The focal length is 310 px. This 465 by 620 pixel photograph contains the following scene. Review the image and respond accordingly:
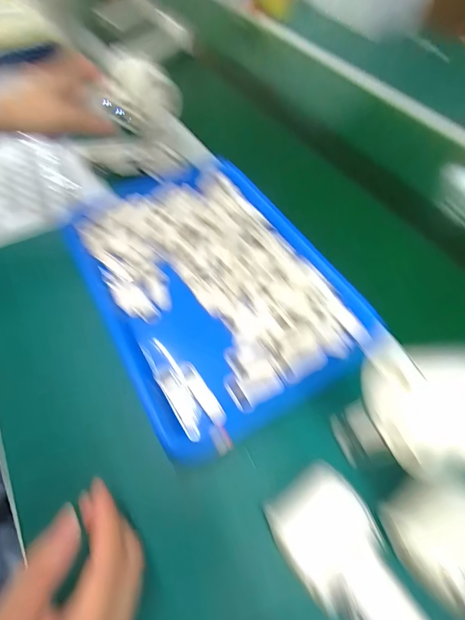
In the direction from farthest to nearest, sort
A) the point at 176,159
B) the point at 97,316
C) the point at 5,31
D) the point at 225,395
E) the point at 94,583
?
the point at 5,31 → the point at 97,316 → the point at 176,159 → the point at 225,395 → the point at 94,583

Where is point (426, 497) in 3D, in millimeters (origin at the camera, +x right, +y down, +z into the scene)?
(138, 134, 235)

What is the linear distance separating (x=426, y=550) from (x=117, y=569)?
206 mm

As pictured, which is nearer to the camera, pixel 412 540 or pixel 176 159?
pixel 412 540

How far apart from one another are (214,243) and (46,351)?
415 millimetres

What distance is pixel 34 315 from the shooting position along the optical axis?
21.03 inches

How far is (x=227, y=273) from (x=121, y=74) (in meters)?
0.258

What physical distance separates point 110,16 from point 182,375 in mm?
1041

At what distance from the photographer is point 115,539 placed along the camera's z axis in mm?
204

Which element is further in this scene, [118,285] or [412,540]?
[118,285]

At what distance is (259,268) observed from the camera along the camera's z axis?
1.192 ft

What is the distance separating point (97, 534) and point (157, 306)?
0.213 metres

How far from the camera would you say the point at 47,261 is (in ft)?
1.505

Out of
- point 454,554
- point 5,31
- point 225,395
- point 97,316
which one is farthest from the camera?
point 5,31

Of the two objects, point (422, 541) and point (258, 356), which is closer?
point (422, 541)

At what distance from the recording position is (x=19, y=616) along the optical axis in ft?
0.581

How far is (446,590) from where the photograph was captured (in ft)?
0.720

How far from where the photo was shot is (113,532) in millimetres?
206

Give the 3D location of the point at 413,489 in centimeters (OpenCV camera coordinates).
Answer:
(13.4, 13.3, 24.4)

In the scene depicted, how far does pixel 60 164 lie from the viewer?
475 millimetres

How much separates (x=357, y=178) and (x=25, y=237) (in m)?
0.697

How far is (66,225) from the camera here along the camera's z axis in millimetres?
414

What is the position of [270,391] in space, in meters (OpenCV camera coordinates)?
(0.037, 0.079, 0.313)
